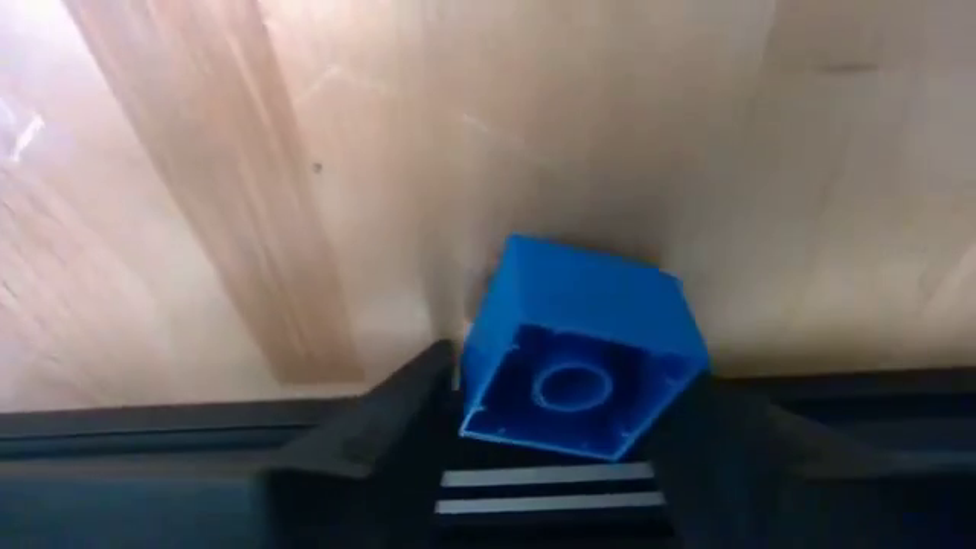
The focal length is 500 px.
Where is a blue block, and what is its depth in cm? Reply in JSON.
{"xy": [584, 356], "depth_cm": 7.7}
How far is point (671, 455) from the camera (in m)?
0.09
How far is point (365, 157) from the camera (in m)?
0.08
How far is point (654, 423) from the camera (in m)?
0.09
